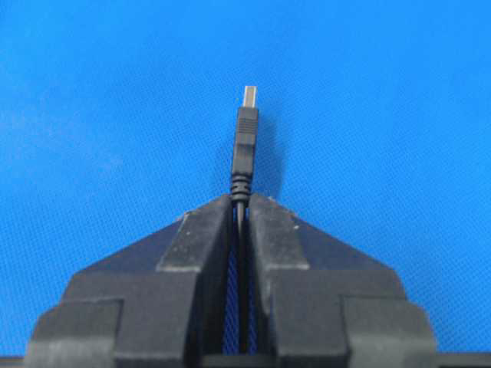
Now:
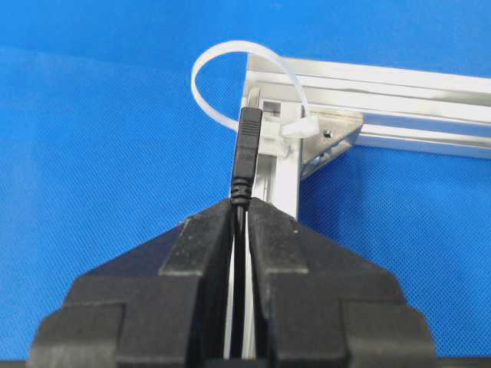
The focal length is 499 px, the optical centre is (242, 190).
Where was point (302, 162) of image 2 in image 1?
out of view
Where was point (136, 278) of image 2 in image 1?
on the gripper
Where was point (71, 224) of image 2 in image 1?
[383, 57]
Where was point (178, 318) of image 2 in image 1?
on the gripper
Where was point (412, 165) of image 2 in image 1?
out of view
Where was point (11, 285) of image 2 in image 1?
[323, 103]
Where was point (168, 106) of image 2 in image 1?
out of view
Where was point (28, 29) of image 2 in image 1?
out of view
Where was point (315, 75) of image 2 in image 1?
out of view
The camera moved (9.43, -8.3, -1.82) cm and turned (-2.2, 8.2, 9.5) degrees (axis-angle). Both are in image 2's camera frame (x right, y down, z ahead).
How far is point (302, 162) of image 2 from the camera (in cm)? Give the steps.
Match in image 1: out of view, so can't triangulate
Estimated depth ≈ 21.7 cm
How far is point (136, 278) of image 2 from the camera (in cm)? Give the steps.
Match in image 1: it moves with the camera, so can't triangulate
Estimated depth ≈ 9.4 cm
